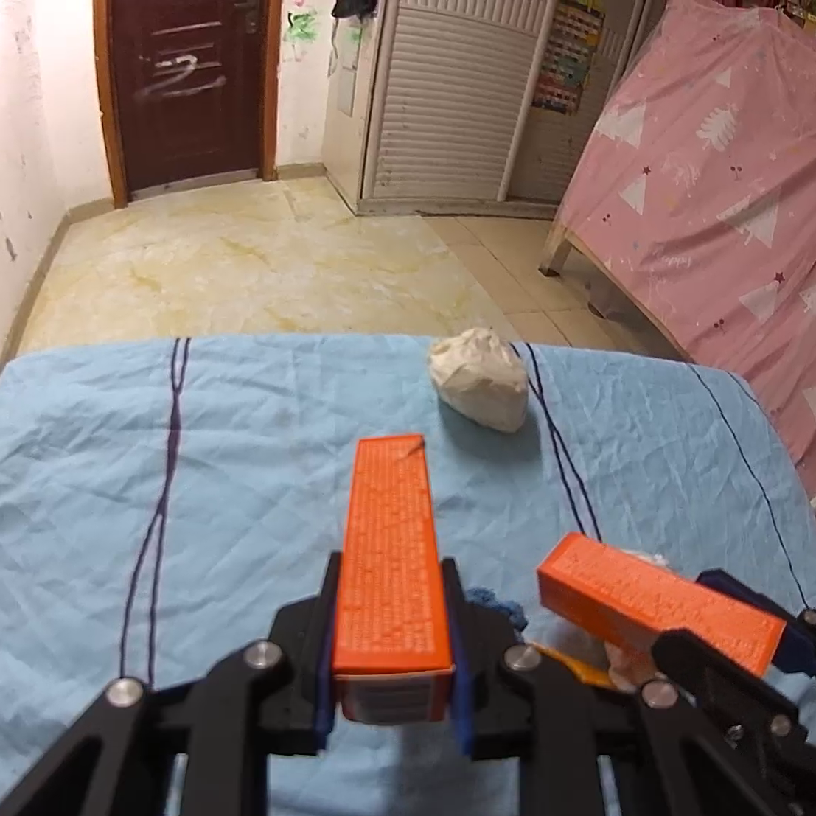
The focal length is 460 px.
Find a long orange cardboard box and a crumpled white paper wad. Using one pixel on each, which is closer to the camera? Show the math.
Long orange cardboard box: pixel (390, 561), depth ≈ 10.6 cm
Crumpled white paper wad: pixel (480, 388), depth ≈ 20.5 cm
Comparison: 10.6 < 20.5
Closer: long orange cardboard box
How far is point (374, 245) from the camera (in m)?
1.734
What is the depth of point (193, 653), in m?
0.152
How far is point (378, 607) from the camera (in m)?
0.094
